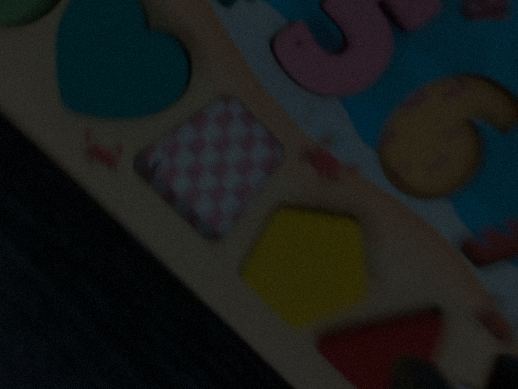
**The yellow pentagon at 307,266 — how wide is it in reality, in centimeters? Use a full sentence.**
Measured across, the yellow pentagon at 307,266 comes to 3.6 cm.

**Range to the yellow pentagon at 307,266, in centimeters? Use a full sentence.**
Relative to the camera, the yellow pentagon at 307,266 sits at a depth of 18.7 cm.

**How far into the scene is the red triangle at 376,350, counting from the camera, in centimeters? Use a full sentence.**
From the lens, the red triangle at 376,350 is about 19.2 cm away.

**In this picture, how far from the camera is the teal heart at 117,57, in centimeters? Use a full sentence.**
The distance between the lens and the teal heart at 117,57 is 17.5 cm.

